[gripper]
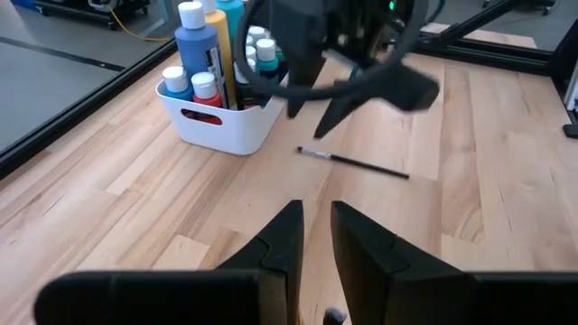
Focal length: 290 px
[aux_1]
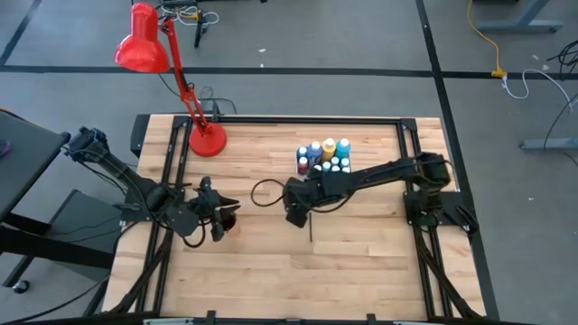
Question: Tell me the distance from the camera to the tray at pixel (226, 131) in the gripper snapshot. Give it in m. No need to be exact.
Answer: 0.37

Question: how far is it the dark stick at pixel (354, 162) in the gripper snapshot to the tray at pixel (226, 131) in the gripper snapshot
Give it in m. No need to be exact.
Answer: 0.18

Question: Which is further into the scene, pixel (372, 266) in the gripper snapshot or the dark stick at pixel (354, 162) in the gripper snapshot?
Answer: dark stick at pixel (354, 162) in the gripper snapshot

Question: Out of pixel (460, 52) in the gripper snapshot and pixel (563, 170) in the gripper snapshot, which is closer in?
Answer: pixel (563, 170) in the gripper snapshot

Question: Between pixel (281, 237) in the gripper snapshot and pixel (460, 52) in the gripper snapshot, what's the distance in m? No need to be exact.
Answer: 0.68

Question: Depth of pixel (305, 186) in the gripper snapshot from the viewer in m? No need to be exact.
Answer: 0.37

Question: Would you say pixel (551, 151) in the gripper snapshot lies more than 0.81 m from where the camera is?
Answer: no

